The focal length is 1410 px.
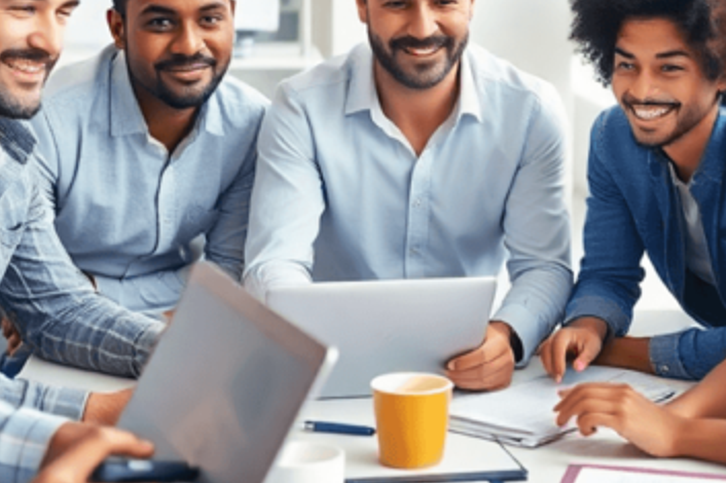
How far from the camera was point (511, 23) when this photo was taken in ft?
16.9

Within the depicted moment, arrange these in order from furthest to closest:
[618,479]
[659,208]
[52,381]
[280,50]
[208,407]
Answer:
[280,50] > [659,208] > [52,381] > [618,479] > [208,407]

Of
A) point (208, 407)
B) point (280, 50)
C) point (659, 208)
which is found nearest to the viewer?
point (208, 407)

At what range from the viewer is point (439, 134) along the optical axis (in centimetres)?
247

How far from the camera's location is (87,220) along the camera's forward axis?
2593 mm

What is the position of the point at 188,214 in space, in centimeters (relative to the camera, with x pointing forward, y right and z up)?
(263, -33, 5)

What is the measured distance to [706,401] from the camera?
1.68m

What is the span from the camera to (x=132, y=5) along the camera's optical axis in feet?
8.62

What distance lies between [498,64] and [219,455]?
1.57 m

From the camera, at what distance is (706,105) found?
2.26 m

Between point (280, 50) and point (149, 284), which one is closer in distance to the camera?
point (149, 284)

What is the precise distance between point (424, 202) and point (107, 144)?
604mm

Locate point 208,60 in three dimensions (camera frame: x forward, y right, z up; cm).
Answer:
(257, -28, 33)

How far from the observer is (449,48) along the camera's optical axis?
2.47 meters

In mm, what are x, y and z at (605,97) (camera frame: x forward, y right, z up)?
(5339, 925, 549)

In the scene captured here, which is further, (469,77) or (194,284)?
(469,77)

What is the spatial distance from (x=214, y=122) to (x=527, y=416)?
1.20m

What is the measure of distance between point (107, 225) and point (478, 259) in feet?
2.23

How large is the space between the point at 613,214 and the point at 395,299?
78 centimetres

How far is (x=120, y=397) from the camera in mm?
1658

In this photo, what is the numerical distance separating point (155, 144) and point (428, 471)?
4.28 ft

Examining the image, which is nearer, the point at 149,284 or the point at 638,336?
the point at 638,336

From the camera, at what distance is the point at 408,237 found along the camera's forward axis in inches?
98.8
